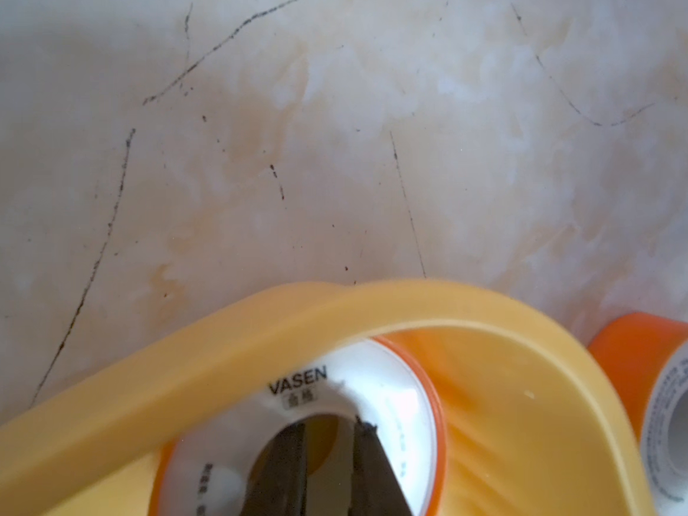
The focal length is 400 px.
Operator: quick check: the orange sealing tape roll at (x=684, y=375) left or right of the tool tip
Robot: Right.
Operator: Robot self-check: advance 1.8 cm in gripper direction; still short of the orange sealing tape roll at (x=684, y=375)? Answer yes or no.
Robot: Yes.
